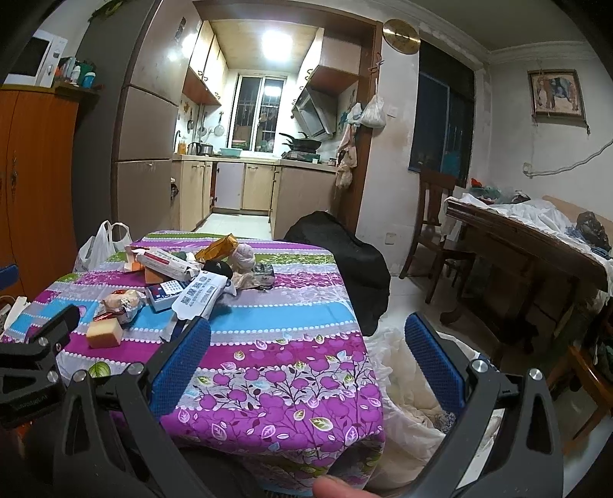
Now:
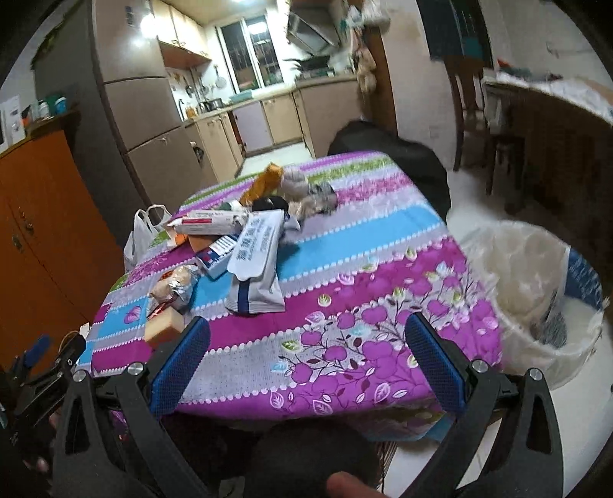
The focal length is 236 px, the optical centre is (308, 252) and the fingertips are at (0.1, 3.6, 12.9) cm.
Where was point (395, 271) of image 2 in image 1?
[302, 348]
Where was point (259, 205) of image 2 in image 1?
[209, 266]
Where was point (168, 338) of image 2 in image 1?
[107, 342]
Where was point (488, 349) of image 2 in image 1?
[368, 420]
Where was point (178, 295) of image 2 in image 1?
[125, 312]
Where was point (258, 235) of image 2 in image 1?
[202, 290]
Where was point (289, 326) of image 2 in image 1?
[206, 366]
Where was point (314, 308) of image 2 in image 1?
[230, 359]
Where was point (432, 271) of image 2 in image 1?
[333, 356]
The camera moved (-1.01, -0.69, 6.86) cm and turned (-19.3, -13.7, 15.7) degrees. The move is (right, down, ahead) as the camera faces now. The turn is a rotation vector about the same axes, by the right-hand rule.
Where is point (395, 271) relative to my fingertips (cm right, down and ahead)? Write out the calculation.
Same point in image 1: (302, 348)
Lens distortion: too large to triangulate
Depth by eye ~ 25.3 cm
Right of the camera ~ 9.8 cm
Down from the camera ~ 2.1 cm
From the fingertips = (right, down, depth) - fingertips = (9.8, 2.1, 25.3) - (0.1, 3.6, 12.9) = (9.7, -1.5, 12.4) cm
Between the fingers? no
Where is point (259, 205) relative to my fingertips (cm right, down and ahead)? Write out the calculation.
Same point in image 1: (209, 266)
Lens distortion: small
Without the rotation = (209, 266) rotated by (19.3, 13.7, -15.7) degrees = (265, 205)
Parallax in x = 265 - 259 = 6 px, too small to triangulate
Depth by eye ~ 31.9 cm
Right of the camera ~ -6.9 cm
Down from the camera ~ -6.6 cm
From the fingertips = (right, down, depth) - fingertips = (-6.9, -6.6, 31.9) - (0.1, 3.6, 12.9) = (-7.0, -10.2, 19.0) cm
Between the fingers? no
